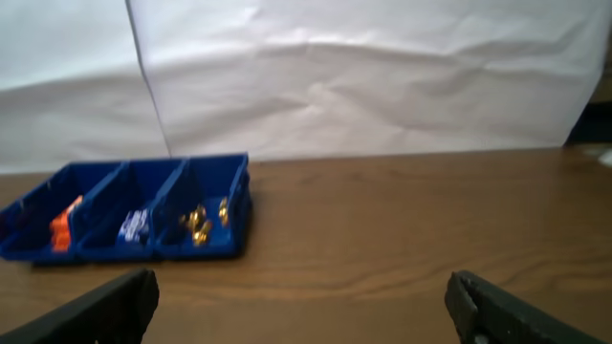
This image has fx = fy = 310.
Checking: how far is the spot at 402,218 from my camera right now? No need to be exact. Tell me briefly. It's about 464 mm away.
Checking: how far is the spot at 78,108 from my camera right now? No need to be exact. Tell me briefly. It's about 599 mm away.
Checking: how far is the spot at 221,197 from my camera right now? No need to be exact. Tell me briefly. It's about 534 mm away.
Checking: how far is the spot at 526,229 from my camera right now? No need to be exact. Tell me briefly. It's about 425 mm away.
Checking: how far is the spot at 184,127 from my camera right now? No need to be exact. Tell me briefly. It's about 615 mm away.
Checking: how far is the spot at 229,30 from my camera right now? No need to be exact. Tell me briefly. It's about 532 mm away.
